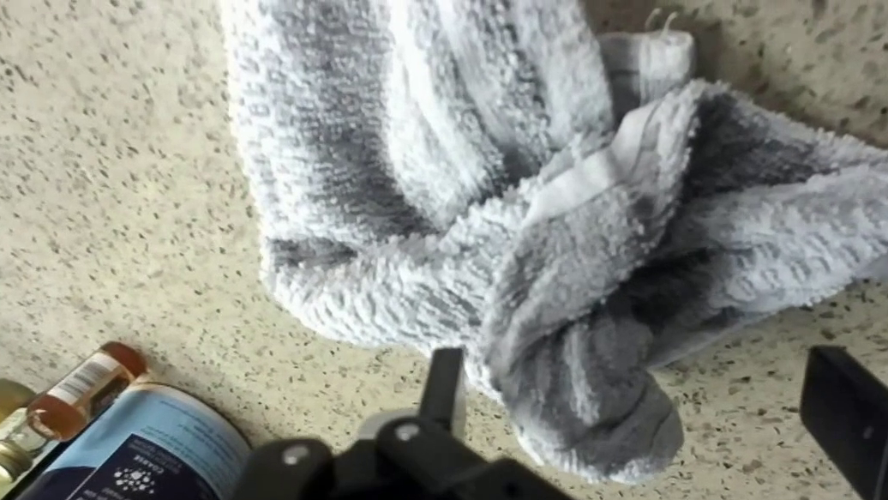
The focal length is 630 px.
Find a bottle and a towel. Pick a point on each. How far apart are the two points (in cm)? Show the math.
Bottle: pixel (76, 400), depth ≈ 30.6 cm
Towel: pixel (541, 207), depth ≈ 15.6 cm
Difference across the image ≈ 23.2 cm
Depth difference = 30.6 - 15.6 = 15.0 cm
Total distance = √(difference across the image² + depth difference²) = √(23.2² + 15.0²) = 27.6 cm
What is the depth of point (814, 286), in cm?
15.5
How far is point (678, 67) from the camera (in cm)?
15.7
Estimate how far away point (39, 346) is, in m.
0.36
